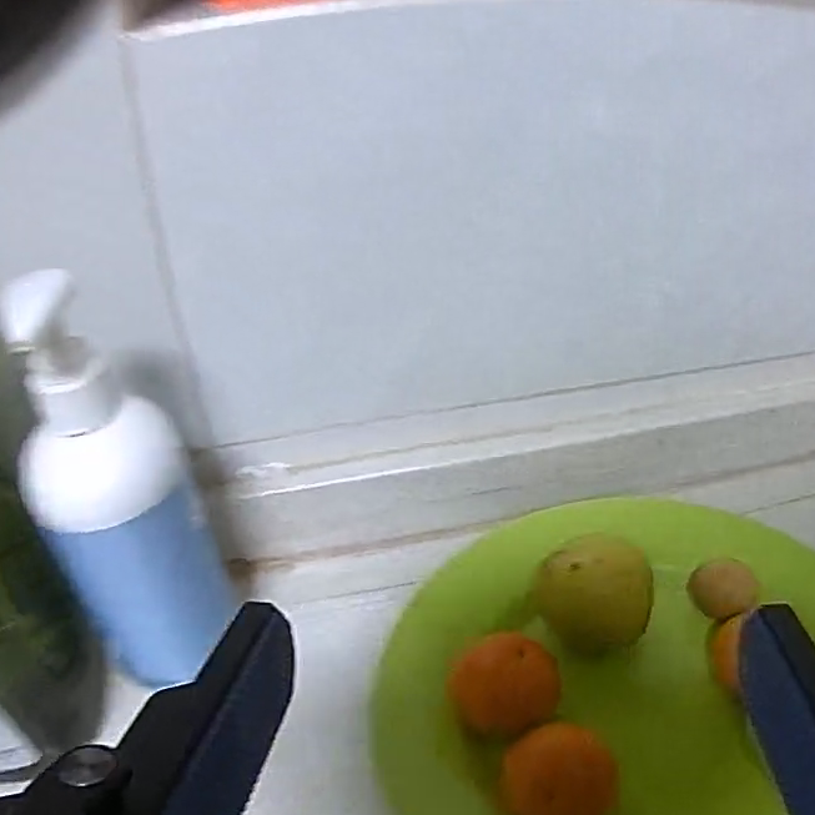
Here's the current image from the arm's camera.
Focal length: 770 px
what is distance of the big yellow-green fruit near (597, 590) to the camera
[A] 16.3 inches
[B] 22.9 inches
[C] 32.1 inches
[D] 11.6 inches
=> [D] 11.6 inches
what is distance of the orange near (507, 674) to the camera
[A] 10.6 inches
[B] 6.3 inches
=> [A] 10.6 inches
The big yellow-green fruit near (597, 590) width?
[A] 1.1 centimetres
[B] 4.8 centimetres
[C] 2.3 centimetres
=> [B] 4.8 centimetres
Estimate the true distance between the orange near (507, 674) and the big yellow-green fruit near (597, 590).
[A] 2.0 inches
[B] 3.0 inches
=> [A] 2.0 inches
